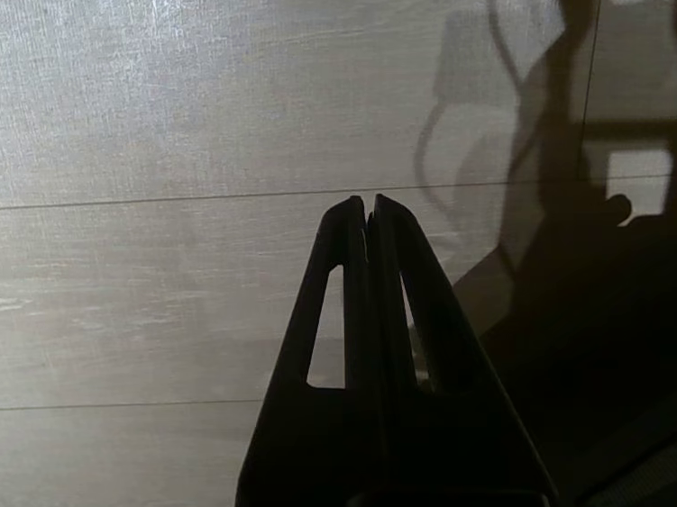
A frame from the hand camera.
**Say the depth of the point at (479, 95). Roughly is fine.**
~42 centimetres.

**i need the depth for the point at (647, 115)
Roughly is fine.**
~43 centimetres.

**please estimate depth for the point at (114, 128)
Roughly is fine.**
~42 centimetres.

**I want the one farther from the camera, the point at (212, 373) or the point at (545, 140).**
The point at (212, 373).

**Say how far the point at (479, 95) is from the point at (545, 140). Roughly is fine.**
~6 centimetres.

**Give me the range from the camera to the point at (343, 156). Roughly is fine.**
~44 centimetres.

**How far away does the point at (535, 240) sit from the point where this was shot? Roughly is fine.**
~47 centimetres.

